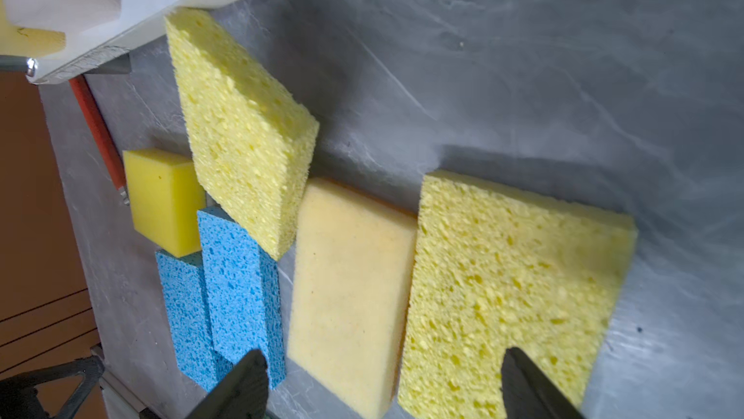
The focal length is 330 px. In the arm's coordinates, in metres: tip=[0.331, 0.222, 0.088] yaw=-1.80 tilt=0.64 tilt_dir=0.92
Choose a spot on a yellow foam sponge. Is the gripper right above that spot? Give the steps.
Yellow foam sponge: at (522, 259)
Where the gripper would land: (458, 274)
Error right in the picture ~ 0.026 m
Error up in the picture ~ 0.013 m
Picture right, in the arm's axes = (cos(yaw), sin(yaw)) = (cos(-1.80), sin(-1.80)) = (-0.227, -0.974)
Picture up, in the arm's axes = (-sin(yaw), cos(yaw)) = (0.974, -0.227)
Move = error right * picture right + error up * picture up = 0.026 * (-0.227, -0.974) + 0.013 * (0.974, -0.227) = (0.007, -0.028) m
New position = tip + move = (0.331, 0.222) + (0.007, -0.028) = (0.338, 0.194) m
Length of the move = sqrt(0.007**2 + (-0.028)**2) = 0.029 m
Lined up (within 0.02 m)? 0.029 >= 0.02, so no
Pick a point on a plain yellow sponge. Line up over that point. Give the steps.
Plain yellow sponge: at (0, 38)
Where the gripper would land: (458, 274)
Error right in the picture ~ -0.263 m
Error up in the picture ~ 0.104 m
Picture right, in the arm's axes = (cos(yaw), sin(yaw)) = (cos(-1.80), sin(-1.80)) = (-0.227, -0.974)
Picture up, in the arm's axes = (-sin(yaw), cos(yaw)) = (0.974, -0.227)
Move = error right * picture right + error up * picture up = -0.263 * (-0.227, -0.974) + 0.104 * (0.974, -0.227) = (0.161, 0.233) m
New position = tip + move = (0.331, 0.222) + (0.161, 0.233) = (0.492, 0.455) m
Length of the move = sqrt(0.161**2 + 0.233**2) = 0.283 m
Already lined up (within 0.02 m)? 0.283 >= 0.02, so no
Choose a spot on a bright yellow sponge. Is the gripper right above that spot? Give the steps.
Bright yellow sponge: at (165, 192)
Where the gripper would land: (458, 274)
Error right in the picture ~ -0.232 m
Error up in the picture ~ 0.004 m
Picture right, in the arm's axes = (cos(yaw), sin(yaw)) = (cos(-1.80), sin(-1.80)) = (-0.227, -0.974)
Picture up, in the arm's axes = (-sin(yaw), cos(yaw)) = (0.974, -0.227)
Move = error right * picture right + error up * picture up = -0.232 * (-0.227, -0.974) + 0.004 * (0.974, -0.227) = (0.057, 0.225) m
New position = tip + move = (0.331, 0.222) + (0.057, 0.225) = (0.388, 0.447) m
Length of the move = sqrt(0.057**2 + 0.225**2) = 0.232 m
Lined up (within 0.02 m)? 0.232 >= 0.02, so no
